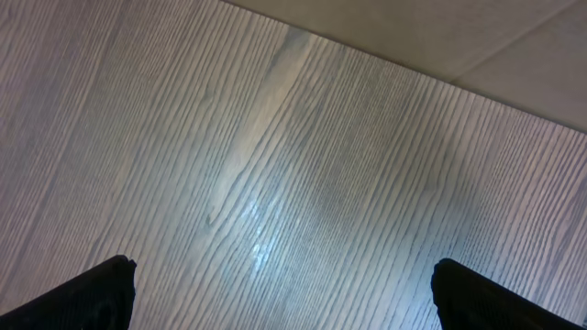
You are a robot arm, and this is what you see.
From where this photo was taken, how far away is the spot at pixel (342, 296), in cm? 34.0 centimeters
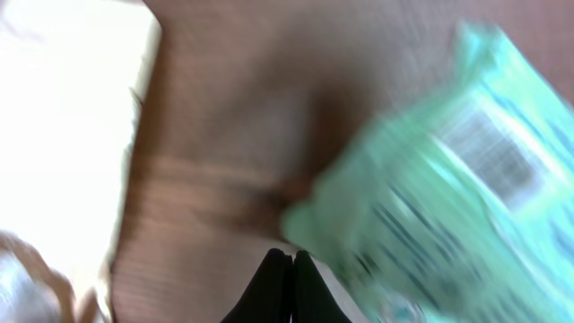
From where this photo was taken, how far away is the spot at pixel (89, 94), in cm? 11.1 centimeters
